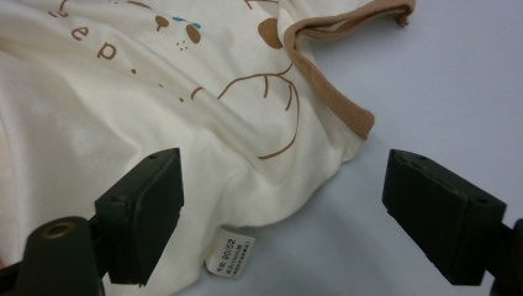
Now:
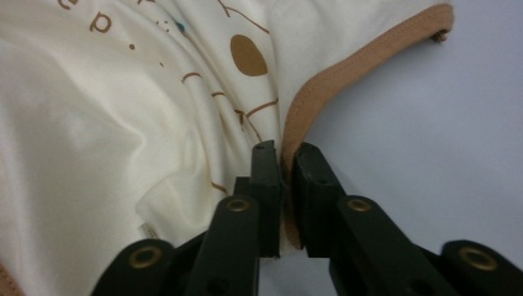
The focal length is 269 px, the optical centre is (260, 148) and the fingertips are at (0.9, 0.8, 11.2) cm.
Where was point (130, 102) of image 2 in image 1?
[131, 117]
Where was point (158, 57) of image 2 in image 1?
[157, 79]
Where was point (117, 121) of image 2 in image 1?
[116, 133]
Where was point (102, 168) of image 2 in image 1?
[100, 174]
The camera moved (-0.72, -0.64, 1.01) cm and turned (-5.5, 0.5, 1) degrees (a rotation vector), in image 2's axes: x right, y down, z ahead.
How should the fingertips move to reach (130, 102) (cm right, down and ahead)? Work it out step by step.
Same point in image 1: (131, 117)
Lens distortion: small
Without the rotation = (131, 117) rotated by (5.5, -0.5, -1) degrees = (125, 93)
Disparity in y = 93 - 102 = -9 px, too small to triangulate
Depth ≈ 12.9 cm
Right of the camera = (x - centre x) * depth / focal length = (130 - 260) * 12.9 / 269 = -6.2 cm
Down from the camera = (y - centre y) * depth / focal length = (102 - 148) * 12.9 / 269 = -2.2 cm
Offset = (right, down, depth) - fingertips = (-6.2, -2.2, 12.9) - (0.9, 0.8, 11.2) = (-7.1, -3.0, 1.7) cm
Between the fingers? no
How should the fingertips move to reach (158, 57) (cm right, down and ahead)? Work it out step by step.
Same point in image 1: (157, 79)
Lens distortion: small
Without the rotation = (157, 79) rotated by (5.5, -0.5, -1) degrees = (150, 52)
Disparity in x = 150 - 158 = -8 px, too small to triangulate
Depth ≈ 13.6 cm
Right of the camera = (x - centre x) * depth / focal length = (158 - 260) * 13.6 / 269 = -5.2 cm
Down from the camera = (y - centre y) * depth / focal length = (57 - 148) * 13.6 / 269 = -4.6 cm
Offset = (right, down, depth) - fingertips = (-5.2, -4.6, 13.6) - (0.9, 0.8, 11.2) = (-6.1, -5.4, 2.4) cm
Between the fingers? no
